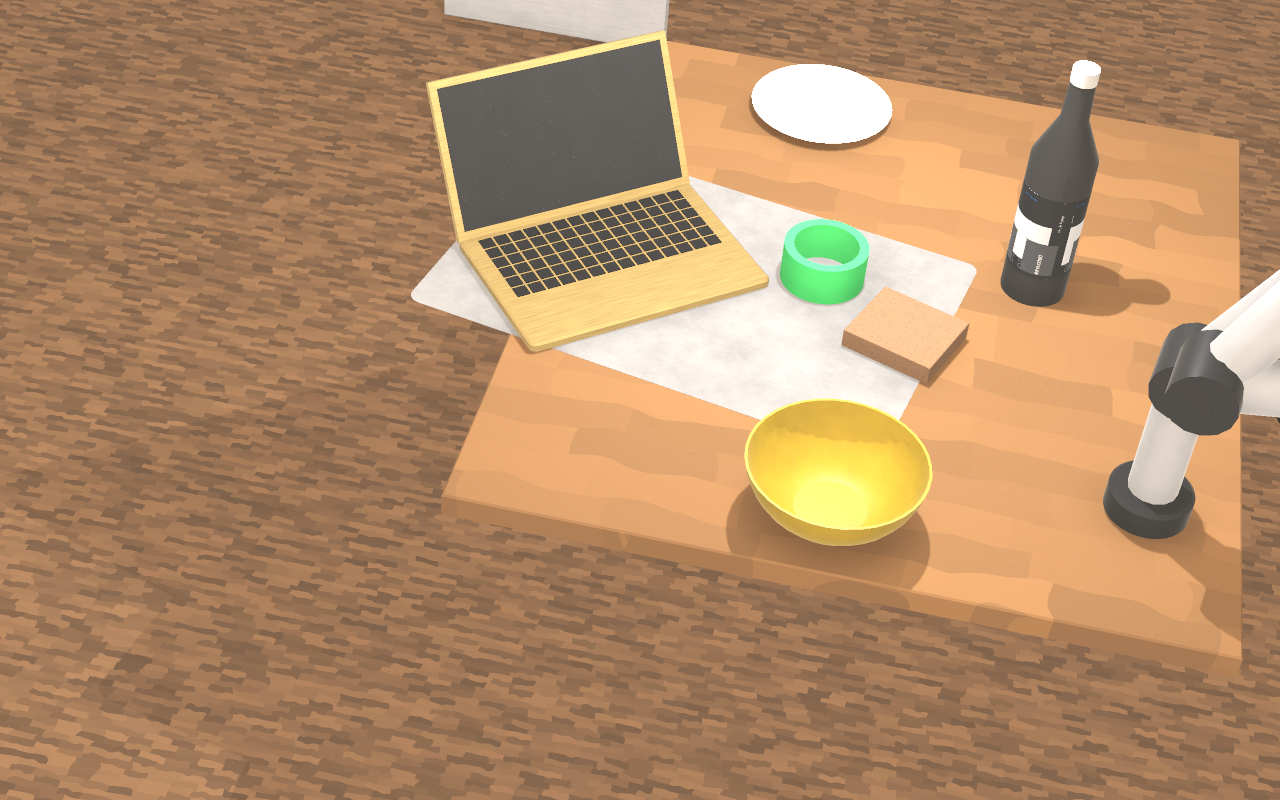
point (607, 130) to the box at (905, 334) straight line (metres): 0.44
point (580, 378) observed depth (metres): 2.17
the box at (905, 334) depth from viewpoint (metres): 2.23
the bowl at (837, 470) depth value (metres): 2.08
